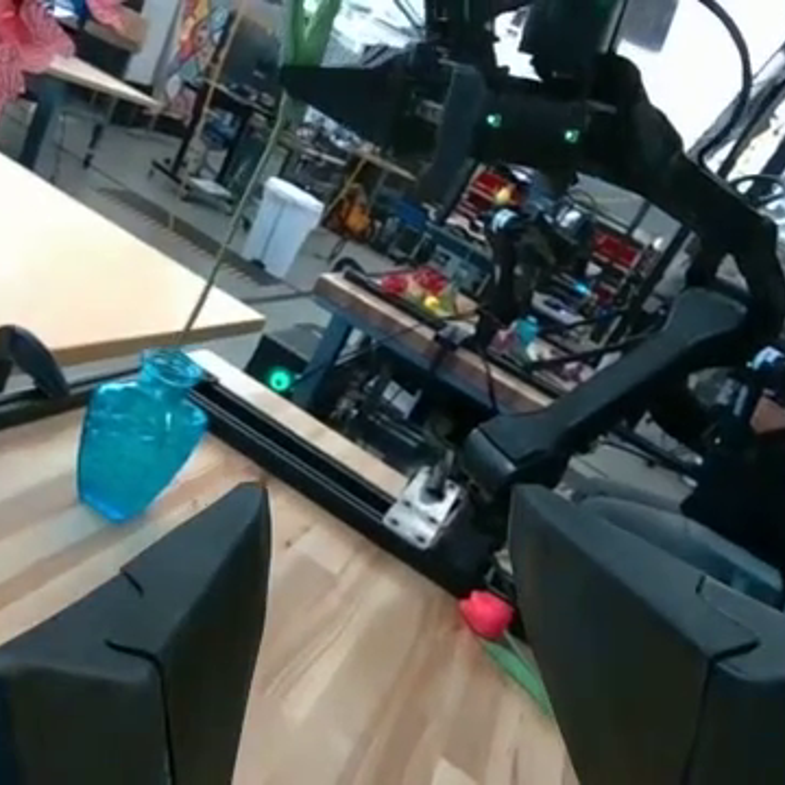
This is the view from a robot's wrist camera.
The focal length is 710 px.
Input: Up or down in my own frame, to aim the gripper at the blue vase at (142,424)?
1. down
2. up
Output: 1
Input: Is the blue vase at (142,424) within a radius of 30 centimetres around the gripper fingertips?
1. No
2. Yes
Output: 1
